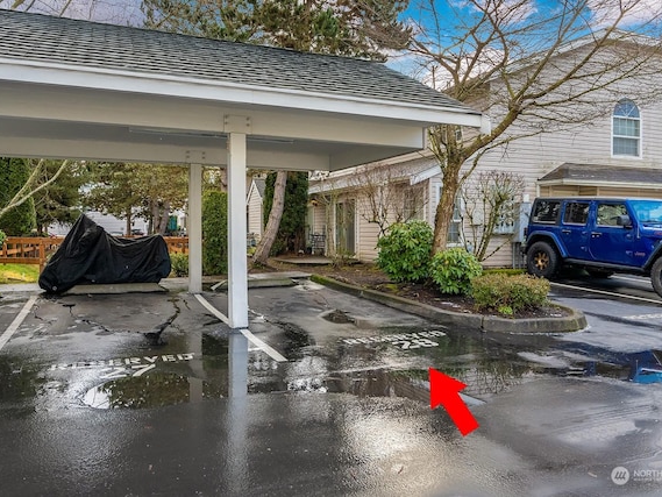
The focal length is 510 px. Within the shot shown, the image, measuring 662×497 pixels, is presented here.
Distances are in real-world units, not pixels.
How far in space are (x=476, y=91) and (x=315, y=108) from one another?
21.3ft

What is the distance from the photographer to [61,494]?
9.77ft

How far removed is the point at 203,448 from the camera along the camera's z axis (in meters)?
3.58

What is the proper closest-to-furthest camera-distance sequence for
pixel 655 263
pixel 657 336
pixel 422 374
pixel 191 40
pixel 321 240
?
pixel 422 374
pixel 657 336
pixel 191 40
pixel 655 263
pixel 321 240

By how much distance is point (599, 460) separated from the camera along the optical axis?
346 cm

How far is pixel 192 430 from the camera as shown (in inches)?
154

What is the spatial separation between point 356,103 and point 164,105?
104 inches

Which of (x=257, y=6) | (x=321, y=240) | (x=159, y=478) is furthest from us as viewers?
(x=321, y=240)

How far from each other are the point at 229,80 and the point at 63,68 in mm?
1892

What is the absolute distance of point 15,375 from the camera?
17.3 feet

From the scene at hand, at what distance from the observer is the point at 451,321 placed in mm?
8191

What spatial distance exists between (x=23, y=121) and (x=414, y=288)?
7.25 meters

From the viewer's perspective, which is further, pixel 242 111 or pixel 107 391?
pixel 242 111

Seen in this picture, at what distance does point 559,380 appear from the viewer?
5275mm

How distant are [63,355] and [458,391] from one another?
14.9ft

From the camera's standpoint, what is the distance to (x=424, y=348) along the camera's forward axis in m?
6.62

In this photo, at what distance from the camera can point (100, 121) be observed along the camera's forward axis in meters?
6.81

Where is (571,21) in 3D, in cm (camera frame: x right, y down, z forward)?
(446, -421, 954)

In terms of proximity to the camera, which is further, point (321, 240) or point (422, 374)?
point (321, 240)

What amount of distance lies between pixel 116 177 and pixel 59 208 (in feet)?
12.2

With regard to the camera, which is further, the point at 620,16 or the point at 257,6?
the point at 257,6

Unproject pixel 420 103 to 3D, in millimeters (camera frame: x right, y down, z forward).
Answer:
(1315, -2134, 7543)

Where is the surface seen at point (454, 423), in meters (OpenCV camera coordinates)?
(0.99, 1.40, 4.13)
